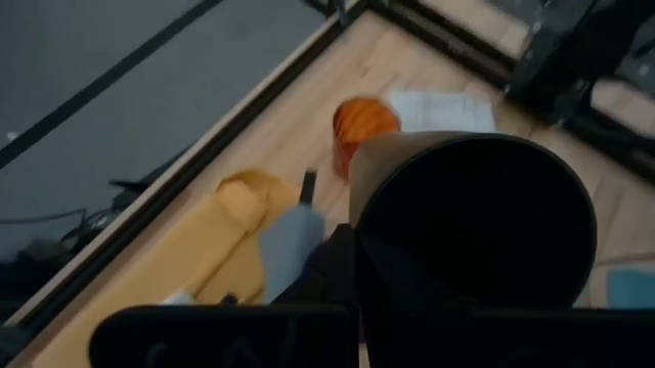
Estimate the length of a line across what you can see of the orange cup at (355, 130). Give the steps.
Real size ≈ 9.6 cm
Endpoints: (333, 152), (384, 103)
Apparent size = √((384 - 333)² + (152 - 103)²) = 71 px
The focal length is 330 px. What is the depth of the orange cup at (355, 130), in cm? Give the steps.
Distance = focal length × real size / apparent size = 330 × 9.6 / 71 = 44.6 cm
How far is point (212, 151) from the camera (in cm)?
50.3
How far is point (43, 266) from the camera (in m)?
0.967
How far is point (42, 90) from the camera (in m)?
1.428
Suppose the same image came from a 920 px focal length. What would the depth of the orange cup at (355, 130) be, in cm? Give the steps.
Distance = focal length × real size / apparent size = 920 × 9.6 / 71 = 124.4 cm
